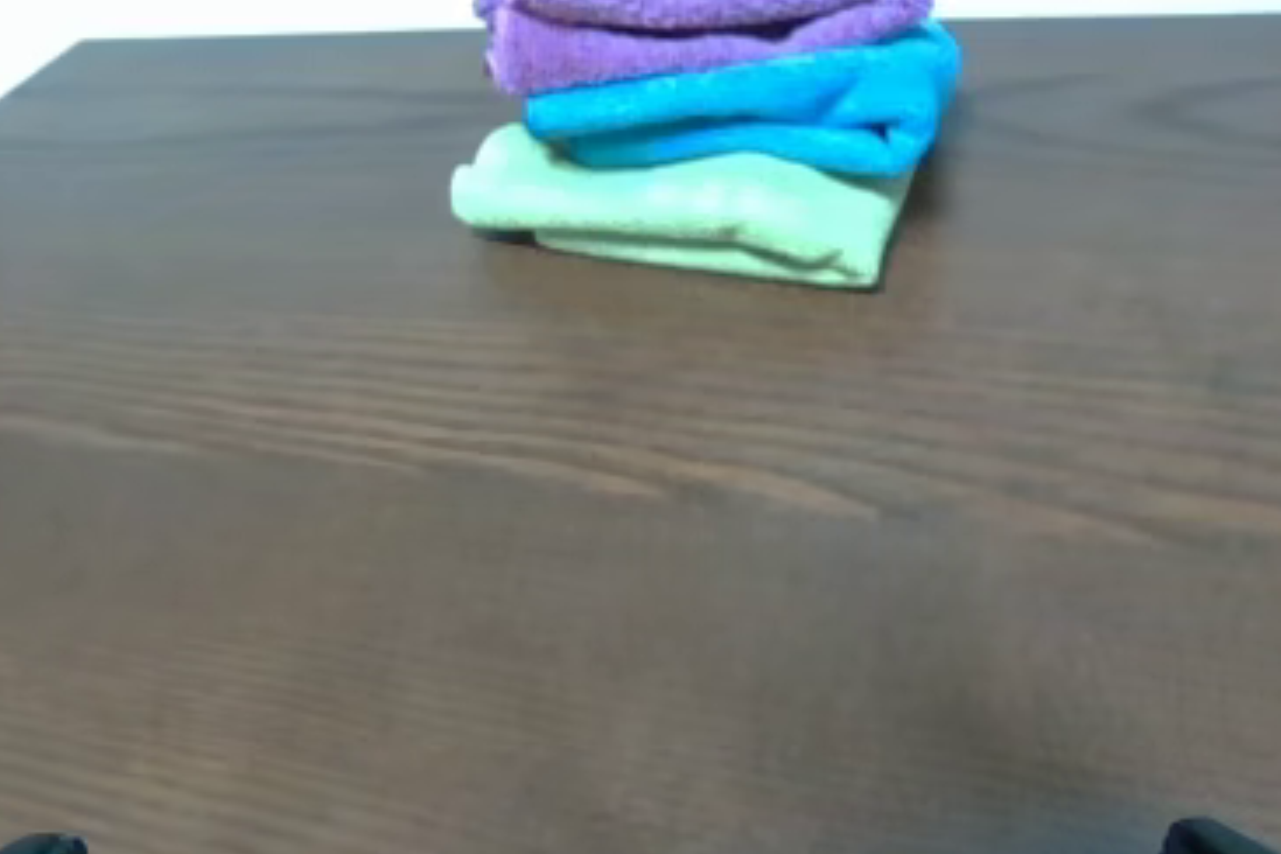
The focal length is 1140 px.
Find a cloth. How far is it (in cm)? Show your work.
Location: (736, 215)
Opposite edges: (453, 178), (887, 232)
Size in the image = √((887 − 453)² + (232 − 178)²) = 437 px
Physical size ≈ 16.1 cm
Distance from the camera = focal length × physical size ÷ size in the image = 1140 × 16.1 ÷ 437 = 42.0 cm
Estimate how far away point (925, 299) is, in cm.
38.6
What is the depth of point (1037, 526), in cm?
30.7
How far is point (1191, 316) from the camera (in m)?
0.36
